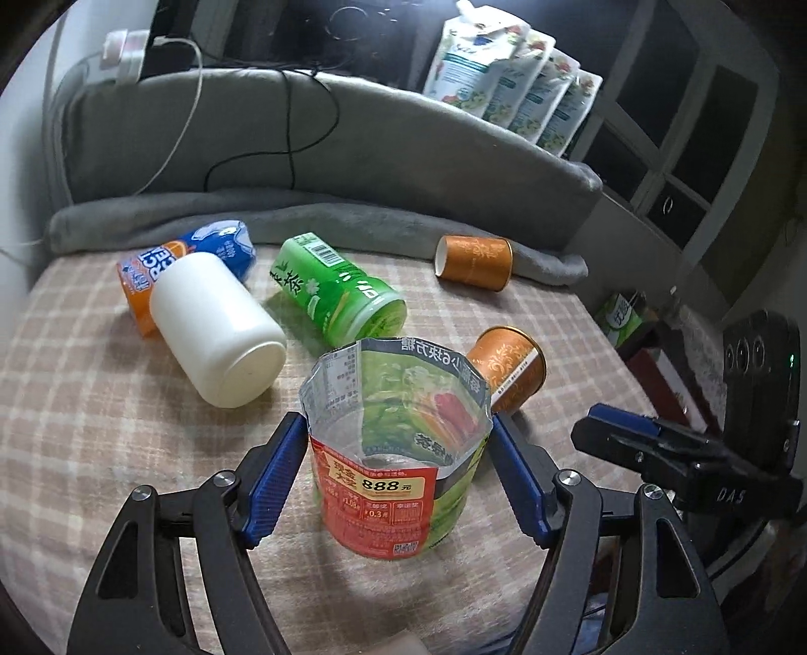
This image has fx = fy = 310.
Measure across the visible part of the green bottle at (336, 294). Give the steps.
Actual span ≈ 5.5 cm
Edges: (316, 324), (356, 266)
Span in pixels = sqrt((356 - 316)^2 + (324 - 266)^2) = 70 px
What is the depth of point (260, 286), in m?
0.272
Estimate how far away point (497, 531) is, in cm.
18.1
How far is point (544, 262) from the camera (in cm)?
43.2
